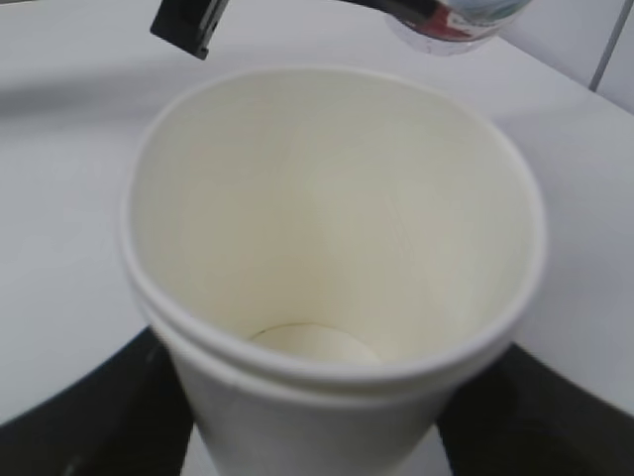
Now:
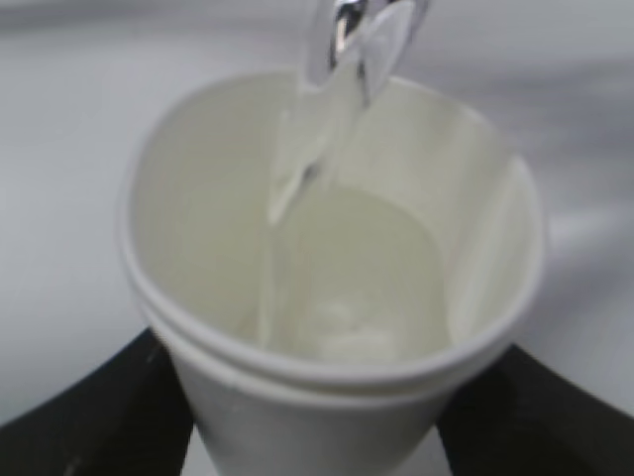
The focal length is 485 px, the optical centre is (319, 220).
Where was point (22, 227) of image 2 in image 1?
out of view
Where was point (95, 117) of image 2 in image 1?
[19, 209]
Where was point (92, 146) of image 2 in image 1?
[14, 239]
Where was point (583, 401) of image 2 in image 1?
on the gripper
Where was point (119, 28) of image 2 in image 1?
[47, 118]
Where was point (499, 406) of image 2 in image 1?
on the gripper
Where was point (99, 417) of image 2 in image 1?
on the gripper
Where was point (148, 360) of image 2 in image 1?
on the gripper
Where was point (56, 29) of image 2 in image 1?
out of view
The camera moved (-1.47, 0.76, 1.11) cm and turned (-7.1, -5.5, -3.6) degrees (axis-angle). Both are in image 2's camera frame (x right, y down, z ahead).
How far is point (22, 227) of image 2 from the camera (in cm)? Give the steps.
In image 1: out of view, so can't triangulate
Depth by eye ≈ 23.4 cm
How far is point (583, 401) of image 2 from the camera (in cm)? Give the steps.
In image 1: it moves with the camera, so can't triangulate
Depth by eye ≈ 7.4 cm
